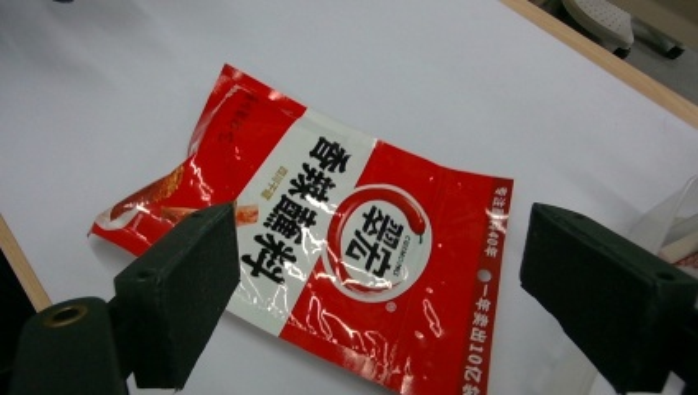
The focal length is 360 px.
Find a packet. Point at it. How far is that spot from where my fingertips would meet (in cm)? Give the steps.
Where the fingertips would meet: pixel (376, 218), depth ~ 11.2 cm
Packet: pixel (371, 226), depth ~ 22.4 cm
Ahead = object depth - fingertip depth = 22.4 - 11.2 = 11.2 cm
Right of the fingertips ~ 0.6 cm
Down from the fingertips ~ 1.2 cm
Distance = sqrt(ahead**2 + right**2 + down**2) = sqrt(11.2**2 + 0.6**2 + 1.2**2) = 11.3 cm
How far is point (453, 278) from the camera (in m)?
0.207
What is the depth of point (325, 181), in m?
0.237
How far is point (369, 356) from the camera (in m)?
0.178
